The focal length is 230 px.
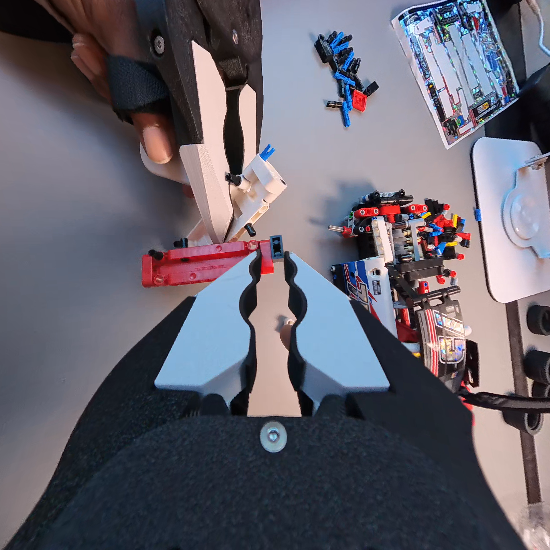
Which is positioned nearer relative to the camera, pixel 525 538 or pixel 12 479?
pixel 12 479

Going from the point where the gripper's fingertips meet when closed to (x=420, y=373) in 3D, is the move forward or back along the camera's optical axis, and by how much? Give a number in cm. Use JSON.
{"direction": "back", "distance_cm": 8.6}

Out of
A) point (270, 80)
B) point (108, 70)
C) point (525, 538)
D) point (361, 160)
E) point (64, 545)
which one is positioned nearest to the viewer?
point (64, 545)

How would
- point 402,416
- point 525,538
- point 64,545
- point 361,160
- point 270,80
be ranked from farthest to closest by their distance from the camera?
point 525,538
point 361,160
point 270,80
point 402,416
point 64,545

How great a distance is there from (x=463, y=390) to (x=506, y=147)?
0.35 metres

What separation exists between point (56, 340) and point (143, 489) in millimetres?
172

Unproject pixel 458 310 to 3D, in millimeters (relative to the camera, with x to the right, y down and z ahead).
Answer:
(151, 29, 191)

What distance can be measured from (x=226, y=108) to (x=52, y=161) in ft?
0.43

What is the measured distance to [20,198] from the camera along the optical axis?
15.4 centimetres

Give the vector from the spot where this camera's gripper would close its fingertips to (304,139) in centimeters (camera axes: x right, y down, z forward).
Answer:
(2.9, -12.0, 7.5)

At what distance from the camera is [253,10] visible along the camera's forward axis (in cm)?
13.7

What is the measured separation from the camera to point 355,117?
249mm

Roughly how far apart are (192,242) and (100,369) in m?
0.11

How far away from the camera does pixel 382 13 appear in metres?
0.27

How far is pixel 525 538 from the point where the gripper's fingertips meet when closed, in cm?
47.7

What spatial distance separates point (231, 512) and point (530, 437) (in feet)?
1.67

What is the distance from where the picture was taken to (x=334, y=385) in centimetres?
6.4

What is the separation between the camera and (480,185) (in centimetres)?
30.7

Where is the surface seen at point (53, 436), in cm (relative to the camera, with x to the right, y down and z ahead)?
(-14.9, 10.9, 15.6)

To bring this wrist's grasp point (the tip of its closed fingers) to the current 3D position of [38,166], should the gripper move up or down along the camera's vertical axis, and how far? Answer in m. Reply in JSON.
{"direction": "up", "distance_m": 0.060}

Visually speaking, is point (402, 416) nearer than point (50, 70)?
Yes

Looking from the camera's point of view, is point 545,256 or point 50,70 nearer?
point 50,70

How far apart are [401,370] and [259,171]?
0.401 ft

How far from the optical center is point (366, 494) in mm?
42

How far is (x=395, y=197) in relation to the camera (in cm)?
21.8

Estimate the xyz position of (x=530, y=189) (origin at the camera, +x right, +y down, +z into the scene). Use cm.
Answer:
(37.5, -12.6, 33.9)

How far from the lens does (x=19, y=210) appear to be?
154mm
